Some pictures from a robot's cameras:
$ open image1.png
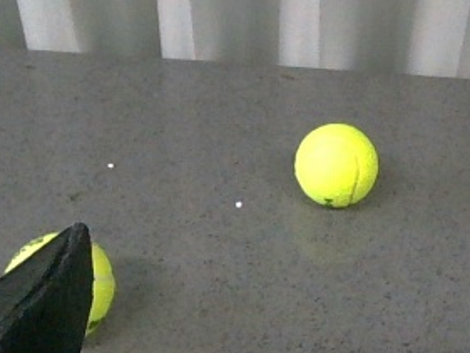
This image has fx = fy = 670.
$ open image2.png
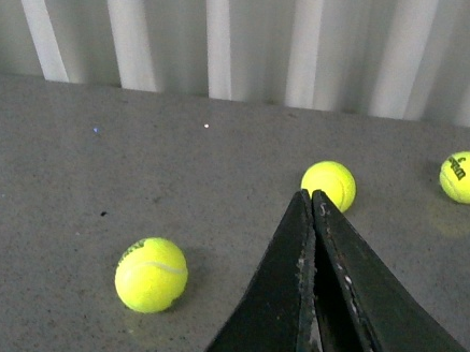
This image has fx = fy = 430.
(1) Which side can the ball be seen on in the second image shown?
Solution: Left.
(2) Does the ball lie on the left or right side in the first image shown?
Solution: Right.
